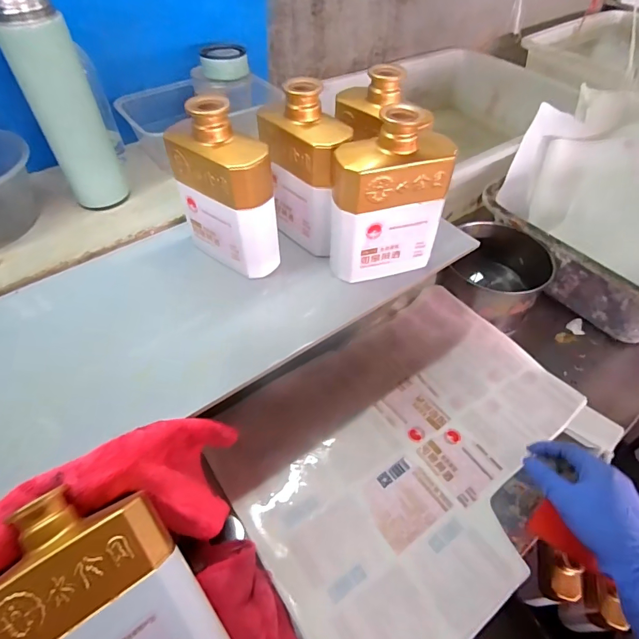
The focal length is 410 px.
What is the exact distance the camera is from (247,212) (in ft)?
1.28

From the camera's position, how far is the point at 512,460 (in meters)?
0.44

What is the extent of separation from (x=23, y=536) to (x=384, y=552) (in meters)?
0.29

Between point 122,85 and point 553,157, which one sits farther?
point 553,157

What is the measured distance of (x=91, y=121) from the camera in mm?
460

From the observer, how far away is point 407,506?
1.355 ft

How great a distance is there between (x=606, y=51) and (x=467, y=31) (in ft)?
1.73

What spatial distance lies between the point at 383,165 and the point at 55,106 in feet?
1.14

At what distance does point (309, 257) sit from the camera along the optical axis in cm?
46.9

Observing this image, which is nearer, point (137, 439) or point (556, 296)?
point (137, 439)

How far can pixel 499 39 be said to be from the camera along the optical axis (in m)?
0.97

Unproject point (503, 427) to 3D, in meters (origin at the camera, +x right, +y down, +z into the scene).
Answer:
(0.209, 0.122, 0.468)

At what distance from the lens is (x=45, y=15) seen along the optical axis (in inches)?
15.04

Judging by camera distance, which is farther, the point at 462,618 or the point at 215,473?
the point at 215,473

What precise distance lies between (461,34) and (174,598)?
1.15m

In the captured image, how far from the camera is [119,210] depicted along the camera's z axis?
0.51 metres

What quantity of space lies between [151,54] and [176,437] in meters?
0.52

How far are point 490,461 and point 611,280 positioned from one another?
25.7 centimetres

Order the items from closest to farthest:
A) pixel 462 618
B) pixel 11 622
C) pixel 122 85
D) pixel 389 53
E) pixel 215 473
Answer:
pixel 11 622, pixel 462 618, pixel 215 473, pixel 122 85, pixel 389 53

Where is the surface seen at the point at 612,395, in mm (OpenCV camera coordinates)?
(371, 96, 523)

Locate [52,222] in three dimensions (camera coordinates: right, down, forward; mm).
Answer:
(-322, -117, 497)

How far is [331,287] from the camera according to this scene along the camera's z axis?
18.00 inches

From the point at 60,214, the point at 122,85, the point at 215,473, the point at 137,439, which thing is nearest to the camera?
the point at 137,439
